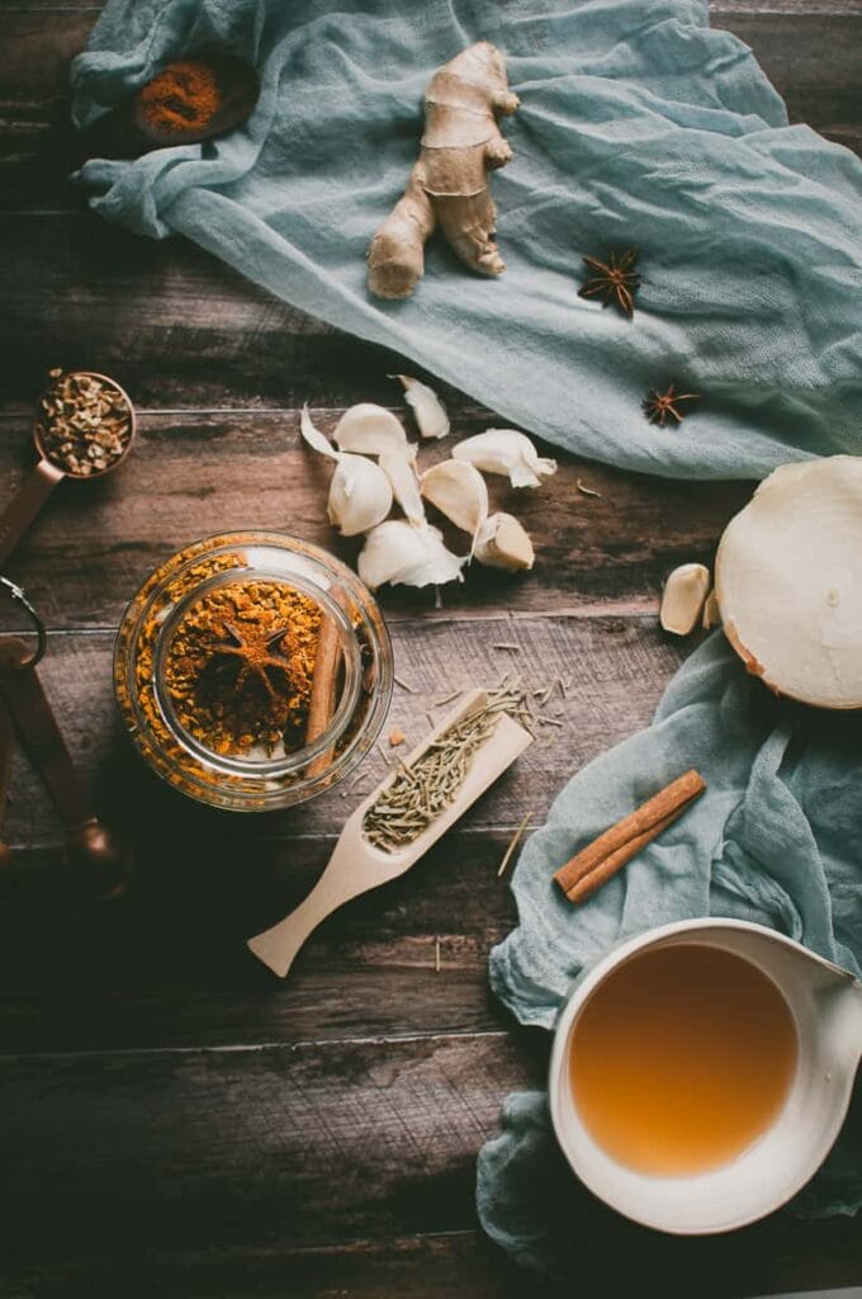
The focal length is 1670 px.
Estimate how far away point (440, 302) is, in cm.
72.1
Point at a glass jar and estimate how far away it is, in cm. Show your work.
Position in the image: (252, 669)
Opposite edges: (241, 809), (263, 532)
Span in the image = sqrt((263 - 241)^2 + (809 - 532)^2) = 278 px
Real span: about 10.9 cm
Depth = focal length * real span / span in the image = 1670 * 10.9 / 278 = 65.5 cm
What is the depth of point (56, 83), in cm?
72.2
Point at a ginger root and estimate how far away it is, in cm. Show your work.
Position in the image: (450, 175)
Opposite edges: (410, 294), (492, 46)
Span in the image = sqrt((492 - 410)^2 + (294 - 46)^2) = 261 px
Real span: about 11.2 cm
Depth = focal length * real span / span in the image = 1670 * 11.2 / 261 = 71.7 cm
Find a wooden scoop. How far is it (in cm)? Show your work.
Position in the image: (370, 859)
Opposite edges: (264, 960), (514, 721)
Span in the image = sqrt((514 - 264)^2 + (960 - 721)^2) = 346 px
Real span: about 14.4 cm
Depth = focal length * real span / span in the image = 1670 * 14.4 / 346 = 69.5 cm
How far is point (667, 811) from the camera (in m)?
0.712
